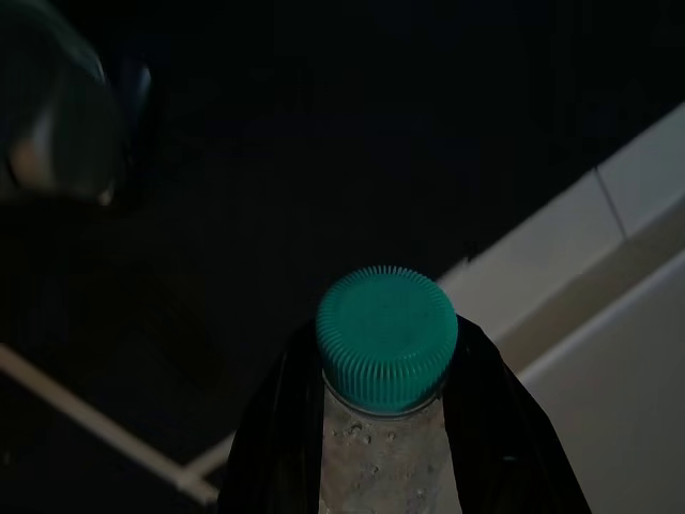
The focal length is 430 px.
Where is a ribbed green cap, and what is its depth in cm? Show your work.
Location: (386, 321)
Edge pixels: (386, 267), (386, 413)
Span in the image = 413 - 267 = 146 px
Actual span: about 3.0 cm
Depth = focal length * actual span / span in the image = 430 * 3.0 / 146 = 8.8 cm
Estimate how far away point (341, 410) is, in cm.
9.1
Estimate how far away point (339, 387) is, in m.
0.084
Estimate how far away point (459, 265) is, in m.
0.608
